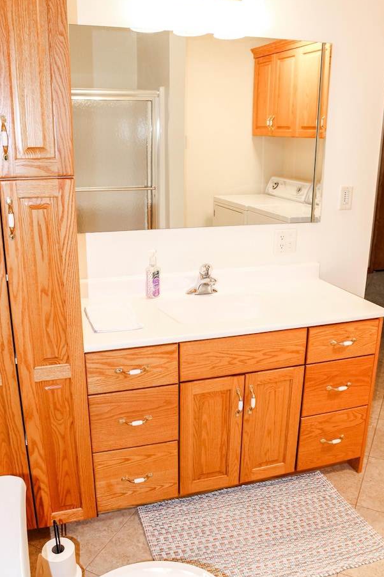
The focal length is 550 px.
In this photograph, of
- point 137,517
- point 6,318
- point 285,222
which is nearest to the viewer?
point 6,318

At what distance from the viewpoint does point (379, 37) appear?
2410 millimetres

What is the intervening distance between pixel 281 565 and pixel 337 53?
2058 millimetres

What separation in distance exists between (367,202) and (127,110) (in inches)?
48.5

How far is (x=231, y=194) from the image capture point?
7.76ft

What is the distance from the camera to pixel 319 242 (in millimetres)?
2588

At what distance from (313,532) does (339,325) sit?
0.79m

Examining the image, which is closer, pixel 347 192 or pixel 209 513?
pixel 209 513

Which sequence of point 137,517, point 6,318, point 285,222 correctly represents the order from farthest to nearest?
point 285,222, point 137,517, point 6,318

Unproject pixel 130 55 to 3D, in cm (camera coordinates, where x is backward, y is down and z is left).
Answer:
(-205, -87, 23)

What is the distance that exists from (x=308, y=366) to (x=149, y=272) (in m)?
0.73

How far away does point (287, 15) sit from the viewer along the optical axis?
7.39ft

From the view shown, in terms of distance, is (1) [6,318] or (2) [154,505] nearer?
(1) [6,318]

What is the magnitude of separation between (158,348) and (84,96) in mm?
980

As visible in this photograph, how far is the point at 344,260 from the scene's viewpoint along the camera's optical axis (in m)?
2.66

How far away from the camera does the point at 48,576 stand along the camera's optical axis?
5.41ft

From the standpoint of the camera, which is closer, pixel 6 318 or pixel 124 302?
pixel 6 318

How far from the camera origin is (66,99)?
1606 mm

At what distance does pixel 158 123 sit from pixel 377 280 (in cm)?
404

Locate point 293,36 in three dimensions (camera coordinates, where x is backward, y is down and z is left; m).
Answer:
(-2.29, -1.05, -0.42)

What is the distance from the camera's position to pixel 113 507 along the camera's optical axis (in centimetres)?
203

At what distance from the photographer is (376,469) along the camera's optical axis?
244cm

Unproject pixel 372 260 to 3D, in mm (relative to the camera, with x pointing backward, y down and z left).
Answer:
(-5942, -303, -1970)
